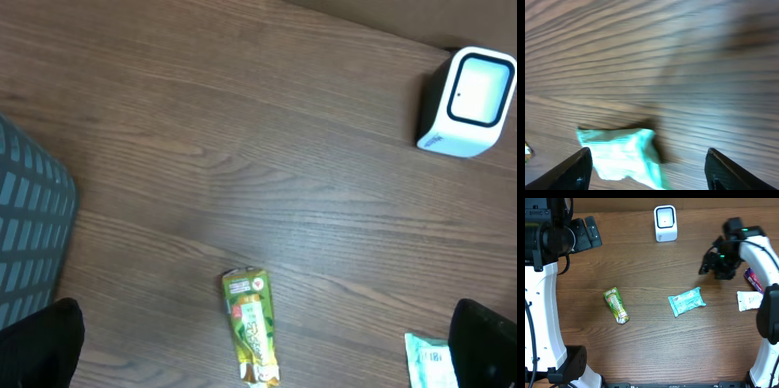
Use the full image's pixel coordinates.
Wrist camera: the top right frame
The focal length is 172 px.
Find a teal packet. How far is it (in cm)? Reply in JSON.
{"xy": [623, 155], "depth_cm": 18.0}
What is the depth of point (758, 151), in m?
0.149
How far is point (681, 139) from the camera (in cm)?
17.7
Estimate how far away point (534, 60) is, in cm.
21.3
